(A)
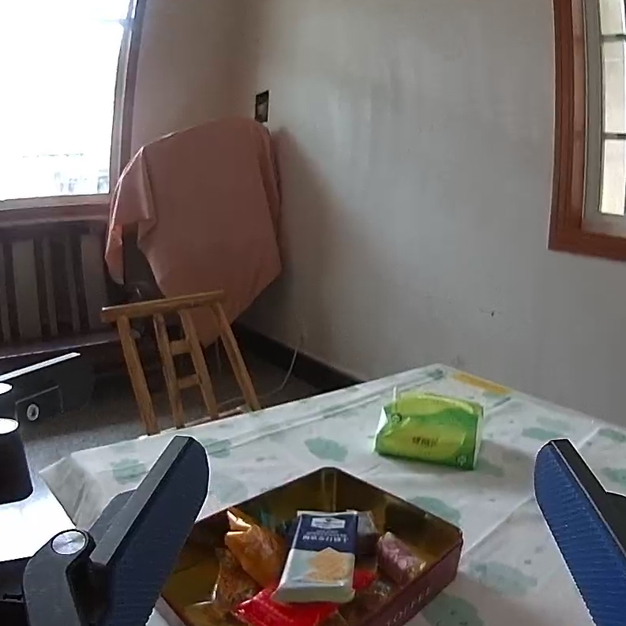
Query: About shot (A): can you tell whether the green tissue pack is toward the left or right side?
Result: right
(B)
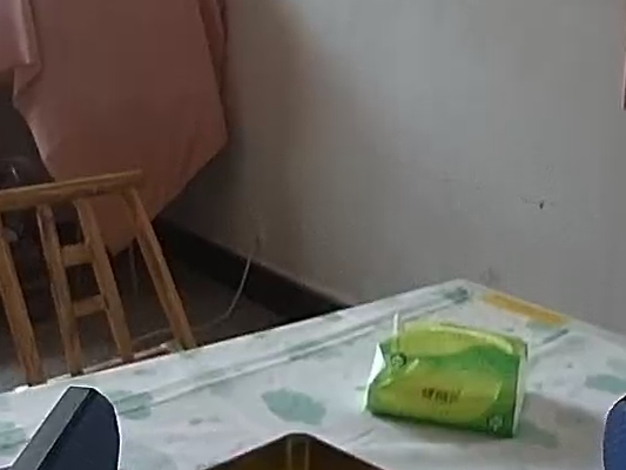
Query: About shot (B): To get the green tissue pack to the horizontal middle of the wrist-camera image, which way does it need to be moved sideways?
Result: left
